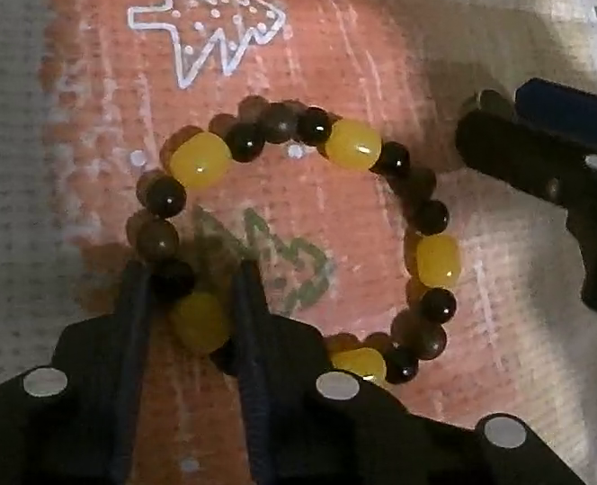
Guess how far the surface at column 33, row 415 is from the lens.
0.07m
Identify the one closer to the camera: the surface at column 114, row 351 or the surface at column 242, row 195.
The surface at column 114, row 351
How far do you reckon the surface at column 114, row 351 is from the surface at column 311, row 78?
0.09m
What is the depth value of the surface at column 501, row 147?
0.14m
Depth of the surface at column 499, row 204 from the viewer?
0.16m
how far is it the surface at column 33, row 415 to the surface at column 499, row 204
0.14m
From the camera, how far is the surface at column 311, row 78?
0.14m
